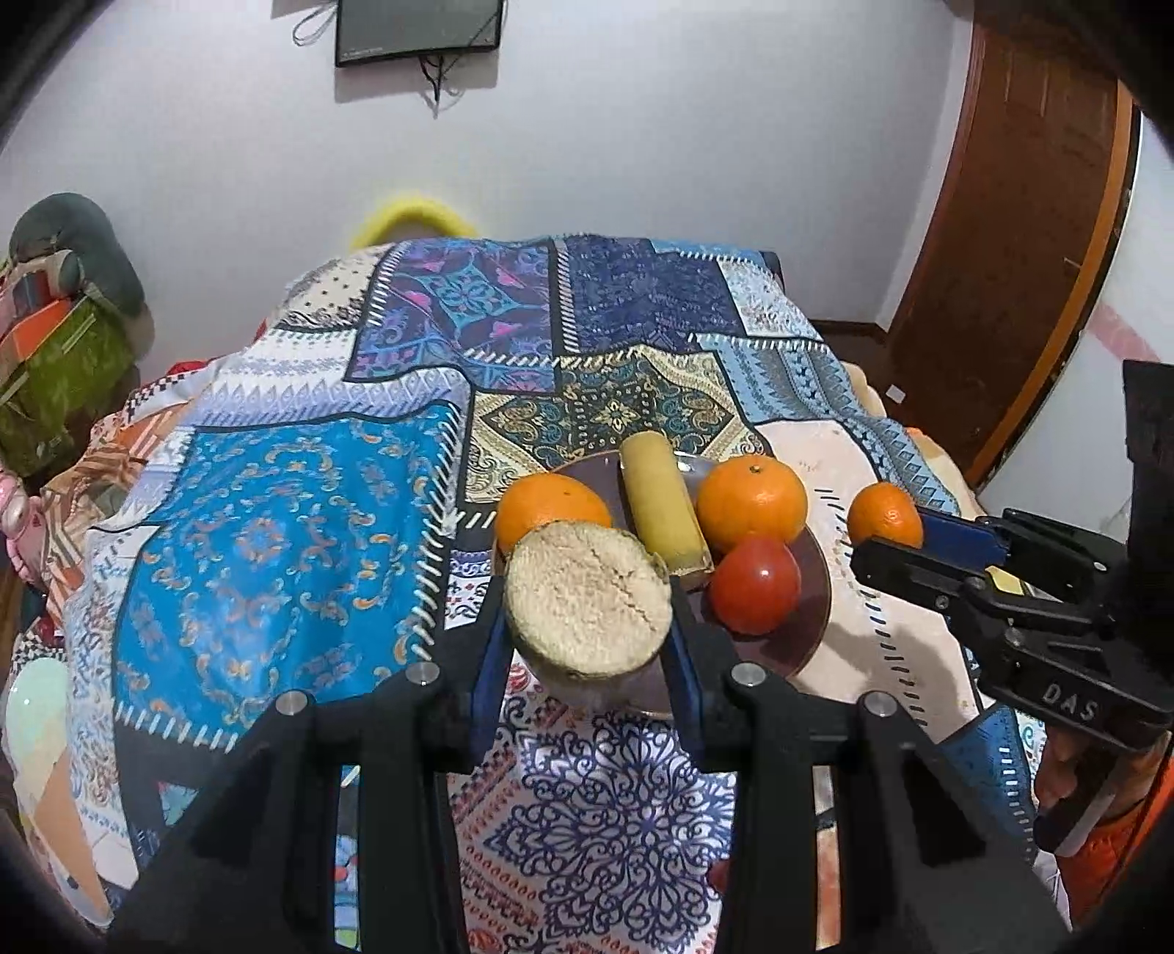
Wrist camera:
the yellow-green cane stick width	3.7cm.
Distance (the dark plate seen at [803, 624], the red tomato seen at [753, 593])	4.6cm.
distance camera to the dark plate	21.4cm.
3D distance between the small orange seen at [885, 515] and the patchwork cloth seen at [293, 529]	29.0cm.
